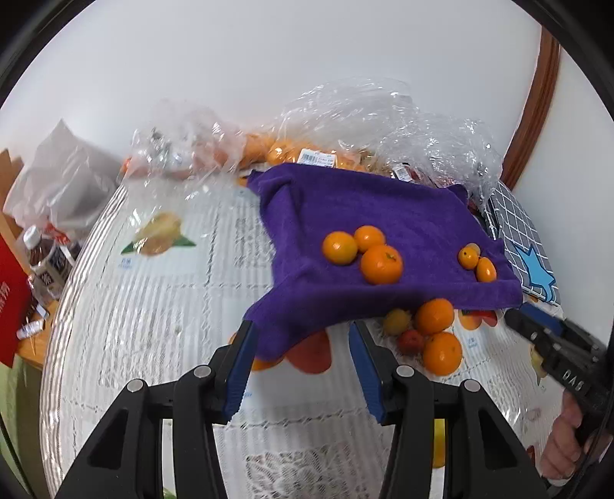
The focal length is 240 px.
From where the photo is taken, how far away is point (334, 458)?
0.126 m

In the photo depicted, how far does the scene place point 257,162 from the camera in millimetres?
361

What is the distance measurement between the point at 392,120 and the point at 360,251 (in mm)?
311

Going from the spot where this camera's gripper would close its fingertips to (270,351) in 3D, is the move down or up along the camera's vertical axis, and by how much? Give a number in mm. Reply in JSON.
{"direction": "down", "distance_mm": 28}

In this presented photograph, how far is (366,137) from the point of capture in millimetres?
376

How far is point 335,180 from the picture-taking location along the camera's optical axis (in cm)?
32.1

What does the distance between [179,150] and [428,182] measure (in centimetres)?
41.1

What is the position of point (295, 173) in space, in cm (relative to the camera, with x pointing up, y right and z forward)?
(12.5, -1.0, 30.0)

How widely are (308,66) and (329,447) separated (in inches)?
20.56

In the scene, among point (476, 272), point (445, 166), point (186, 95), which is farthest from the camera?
point (445, 166)

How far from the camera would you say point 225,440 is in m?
0.123

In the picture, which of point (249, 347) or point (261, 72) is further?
point (261, 72)

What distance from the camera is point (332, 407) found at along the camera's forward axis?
0.502 ft

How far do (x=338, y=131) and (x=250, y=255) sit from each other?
0.938ft

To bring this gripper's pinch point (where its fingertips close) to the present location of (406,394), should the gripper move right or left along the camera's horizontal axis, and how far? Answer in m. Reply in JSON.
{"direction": "right", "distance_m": 0.035}

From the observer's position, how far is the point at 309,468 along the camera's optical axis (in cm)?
11.8

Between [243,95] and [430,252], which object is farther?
[243,95]

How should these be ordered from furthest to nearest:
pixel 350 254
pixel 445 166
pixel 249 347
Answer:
pixel 445 166
pixel 350 254
pixel 249 347

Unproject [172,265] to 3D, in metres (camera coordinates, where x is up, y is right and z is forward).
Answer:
(0.001, -0.129, 0.207)

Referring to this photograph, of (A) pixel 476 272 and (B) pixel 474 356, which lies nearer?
(B) pixel 474 356

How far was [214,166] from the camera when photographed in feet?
0.911

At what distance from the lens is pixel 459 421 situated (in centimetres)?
5.2

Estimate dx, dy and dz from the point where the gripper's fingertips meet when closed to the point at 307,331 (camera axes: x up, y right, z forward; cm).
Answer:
(-1.7, 0.4, 5.4)

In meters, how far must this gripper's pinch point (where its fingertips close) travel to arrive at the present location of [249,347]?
0.039

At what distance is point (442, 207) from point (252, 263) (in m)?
0.344

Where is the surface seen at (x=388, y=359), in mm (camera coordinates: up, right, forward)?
(-36, 34, 83)

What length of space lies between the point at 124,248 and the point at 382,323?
281mm
